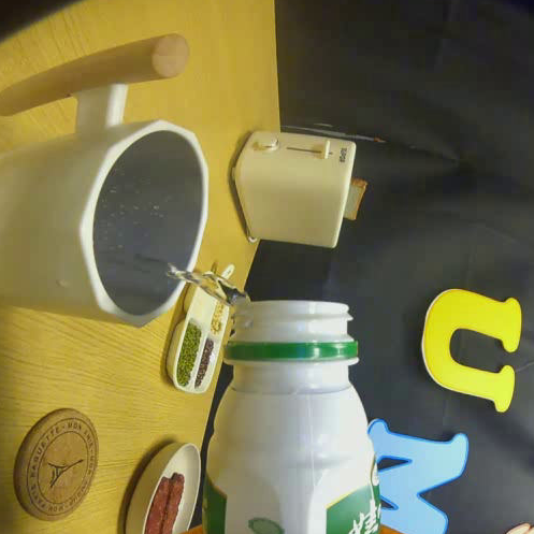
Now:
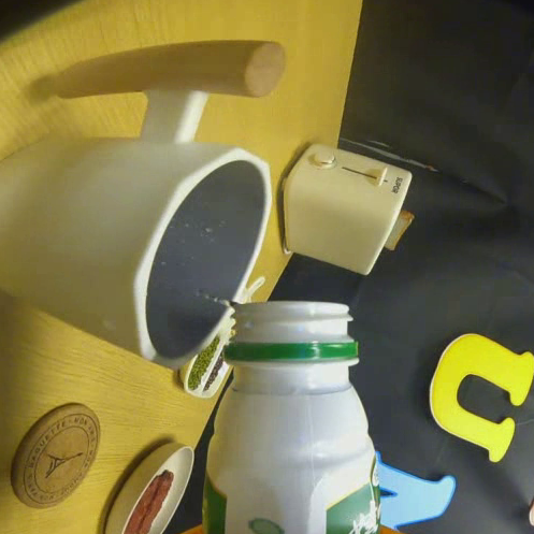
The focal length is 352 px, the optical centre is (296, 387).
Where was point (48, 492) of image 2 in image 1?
[56, 503]
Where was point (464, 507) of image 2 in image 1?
[482, 463]
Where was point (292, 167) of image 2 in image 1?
[238, 156]
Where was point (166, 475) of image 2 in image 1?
[176, 477]
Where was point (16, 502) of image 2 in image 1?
[26, 516]
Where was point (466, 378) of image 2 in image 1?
[456, 333]
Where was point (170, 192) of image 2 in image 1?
[100, 162]
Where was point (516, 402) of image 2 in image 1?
[510, 349]
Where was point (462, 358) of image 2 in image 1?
[447, 313]
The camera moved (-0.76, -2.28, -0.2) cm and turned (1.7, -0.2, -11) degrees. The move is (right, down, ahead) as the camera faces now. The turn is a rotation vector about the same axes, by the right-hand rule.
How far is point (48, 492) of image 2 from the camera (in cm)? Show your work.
In image 1: (56, 503)
Lens distortion: too large to triangulate
Depth ≈ 21.7 cm
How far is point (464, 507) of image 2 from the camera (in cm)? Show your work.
In image 1: (482, 463)
Lens distortion: too large to triangulate
Depth ≈ 83.6 cm
